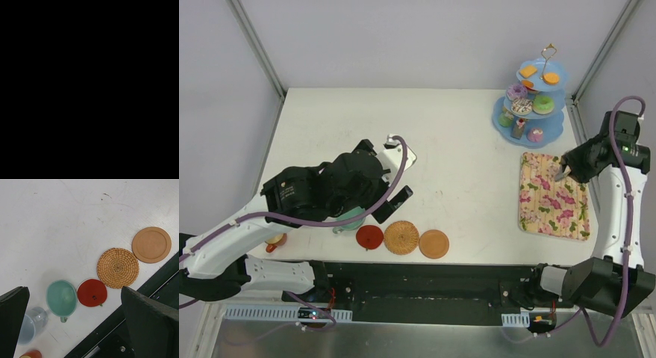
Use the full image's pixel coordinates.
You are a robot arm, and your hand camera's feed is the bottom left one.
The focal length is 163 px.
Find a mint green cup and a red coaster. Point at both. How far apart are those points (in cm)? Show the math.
Mint green cup: pixel (61, 298), depth ~ 46.7 cm
Red coaster: pixel (91, 292), depth ~ 45.0 cm
Gap across the image ~ 8.7 cm
Depth gap = 46.7 - 45.0 = 1.7 cm
Distance = sqrt(gap across the image**2 + depth gap**2) = sqrt(8.7**2 + 1.7**2) = 8.9 cm
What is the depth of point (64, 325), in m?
0.480
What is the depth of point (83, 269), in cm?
45.8
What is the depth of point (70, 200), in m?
0.461
